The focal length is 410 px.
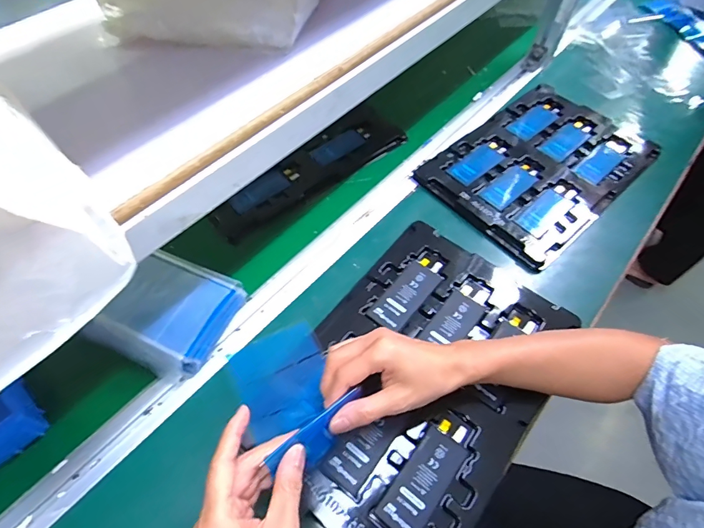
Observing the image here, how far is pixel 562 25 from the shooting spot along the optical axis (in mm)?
727

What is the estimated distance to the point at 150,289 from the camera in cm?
47.2

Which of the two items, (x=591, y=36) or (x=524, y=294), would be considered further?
(x=591, y=36)

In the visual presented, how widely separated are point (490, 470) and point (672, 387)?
0.171m

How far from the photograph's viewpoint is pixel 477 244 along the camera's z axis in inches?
23.07

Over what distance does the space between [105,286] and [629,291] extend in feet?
4.946

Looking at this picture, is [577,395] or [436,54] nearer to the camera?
[577,395]

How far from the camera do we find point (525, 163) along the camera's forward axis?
637 mm

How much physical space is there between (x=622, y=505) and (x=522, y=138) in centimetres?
53.1

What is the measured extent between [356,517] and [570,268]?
40.4 cm

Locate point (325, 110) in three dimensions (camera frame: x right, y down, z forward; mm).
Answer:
(-27, -156, 420)

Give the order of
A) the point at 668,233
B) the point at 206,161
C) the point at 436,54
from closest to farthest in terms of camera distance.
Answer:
the point at 206,161 → the point at 436,54 → the point at 668,233

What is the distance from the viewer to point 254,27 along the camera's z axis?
1.277 feet

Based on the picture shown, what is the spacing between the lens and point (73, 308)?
26.2 cm

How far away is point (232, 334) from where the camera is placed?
1.659ft

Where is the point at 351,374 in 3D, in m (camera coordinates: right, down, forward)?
(0.000, 0.092, 0.347)

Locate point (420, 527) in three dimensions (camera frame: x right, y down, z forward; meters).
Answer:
(0.060, 0.230, 0.362)

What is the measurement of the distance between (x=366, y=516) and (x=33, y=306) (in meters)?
0.304

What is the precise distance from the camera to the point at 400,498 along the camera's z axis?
37.4cm

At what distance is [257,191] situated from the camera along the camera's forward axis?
0.608m

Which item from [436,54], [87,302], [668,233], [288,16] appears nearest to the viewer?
[87,302]

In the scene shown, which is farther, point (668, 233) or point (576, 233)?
point (668, 233)

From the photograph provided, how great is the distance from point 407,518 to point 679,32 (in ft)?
3.633
